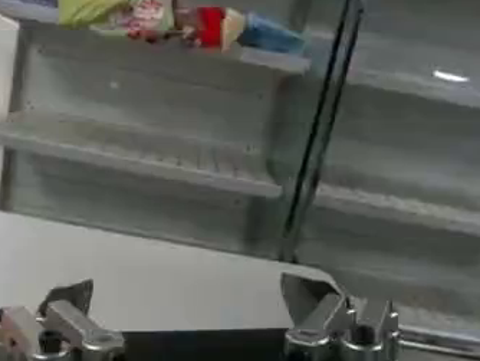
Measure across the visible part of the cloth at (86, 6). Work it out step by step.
Real span ≈ 18.3 cm
Endpoints: (59, 6), (128, 6)
Span in the image = 128 − 59 = 69 px
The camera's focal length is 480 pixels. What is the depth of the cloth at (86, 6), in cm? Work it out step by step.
Depth = focal length × real span / span in the image = 480 × 18.3 / 69 = 127.3 cm
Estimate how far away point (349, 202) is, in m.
1.35
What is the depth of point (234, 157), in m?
1.61
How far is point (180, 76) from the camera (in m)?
1.65
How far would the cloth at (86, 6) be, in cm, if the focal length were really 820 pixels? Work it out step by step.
Depth = focal length × real span / span in the image = 820 × 18.3 / 69 = 217.5 cm
